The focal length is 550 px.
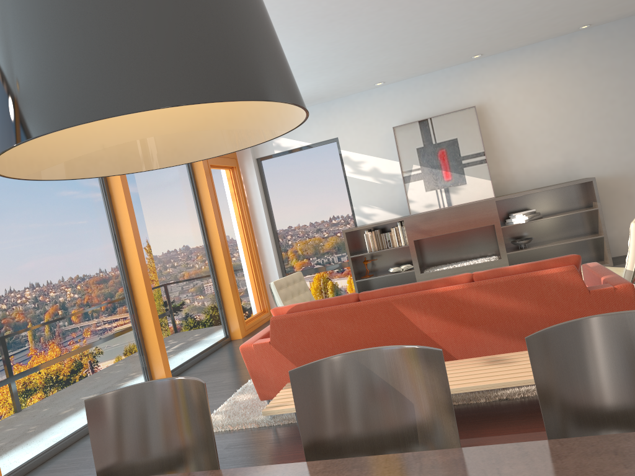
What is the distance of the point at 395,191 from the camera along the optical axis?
8369 mm

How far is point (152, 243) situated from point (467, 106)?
15.8ft

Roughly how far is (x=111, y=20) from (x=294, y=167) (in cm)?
810

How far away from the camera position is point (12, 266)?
4.44 metres

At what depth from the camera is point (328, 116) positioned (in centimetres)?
854

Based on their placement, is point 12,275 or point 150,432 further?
point 12,275

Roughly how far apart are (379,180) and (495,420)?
5489 millimetres

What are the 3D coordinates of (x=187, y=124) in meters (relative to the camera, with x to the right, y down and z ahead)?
(-0.30, -0.25, 1.29)

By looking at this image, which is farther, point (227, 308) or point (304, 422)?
point (227, 308)

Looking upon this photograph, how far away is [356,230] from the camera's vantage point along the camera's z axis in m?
8.42

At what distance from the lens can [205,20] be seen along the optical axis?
0.82 meters

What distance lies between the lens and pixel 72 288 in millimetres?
5023

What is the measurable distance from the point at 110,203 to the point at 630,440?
211 inches

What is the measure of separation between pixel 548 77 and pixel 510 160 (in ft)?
4.06

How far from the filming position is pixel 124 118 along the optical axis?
1.25m

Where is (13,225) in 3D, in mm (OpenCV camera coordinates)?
(-2505, -65, 4538)

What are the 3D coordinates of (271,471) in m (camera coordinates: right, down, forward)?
(-0.14, 0.70, 1.61)

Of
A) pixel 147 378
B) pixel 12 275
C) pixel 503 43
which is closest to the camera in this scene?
pixel 12 275

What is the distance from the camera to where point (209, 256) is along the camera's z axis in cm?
763

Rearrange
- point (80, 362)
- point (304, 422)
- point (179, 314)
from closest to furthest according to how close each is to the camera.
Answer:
point (304, 422) < point (80, 362) < point (179, 314)

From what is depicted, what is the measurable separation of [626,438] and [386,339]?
7.70 ft

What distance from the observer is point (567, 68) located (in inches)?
299

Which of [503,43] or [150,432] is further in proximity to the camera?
[503,43]
